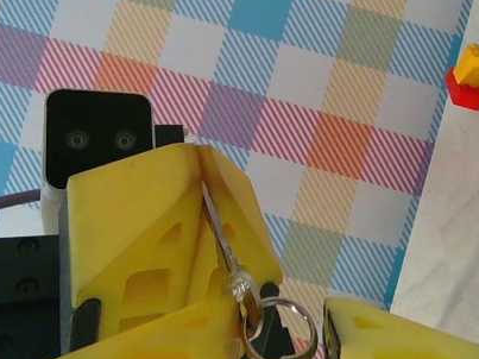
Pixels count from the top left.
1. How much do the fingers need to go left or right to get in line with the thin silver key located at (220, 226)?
1.3 centimetres left
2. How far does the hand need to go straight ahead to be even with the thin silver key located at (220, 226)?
1.6 centimetres
